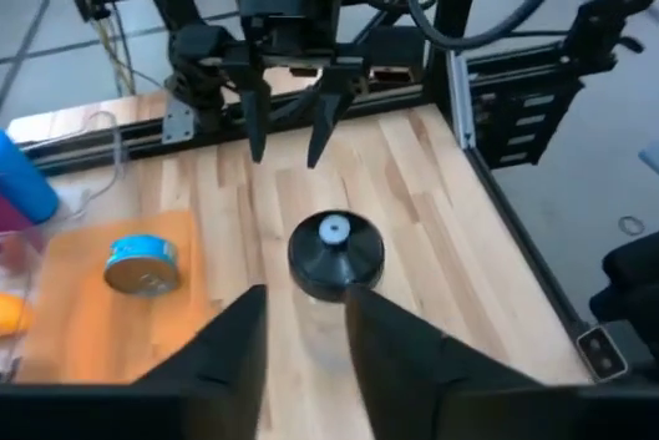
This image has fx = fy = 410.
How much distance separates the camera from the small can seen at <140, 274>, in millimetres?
Close to 476 millimetres.
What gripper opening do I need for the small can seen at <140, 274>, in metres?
I'd say 0.077 metres.
